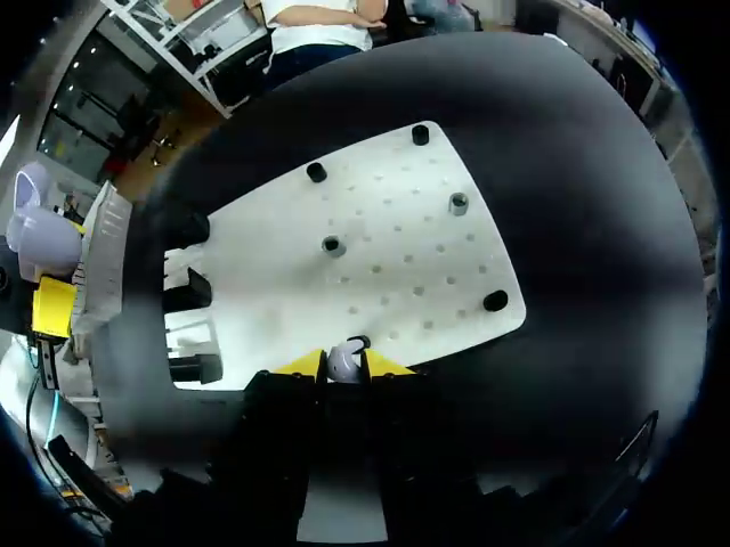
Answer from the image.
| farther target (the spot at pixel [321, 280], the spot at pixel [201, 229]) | the spot at pixel [201, 229] |
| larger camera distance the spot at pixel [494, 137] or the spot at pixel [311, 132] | the spot at pixel [311, 132] |
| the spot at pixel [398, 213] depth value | 15 cm |
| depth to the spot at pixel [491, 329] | 12 cm |
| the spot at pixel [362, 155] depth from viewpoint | 17 cm |
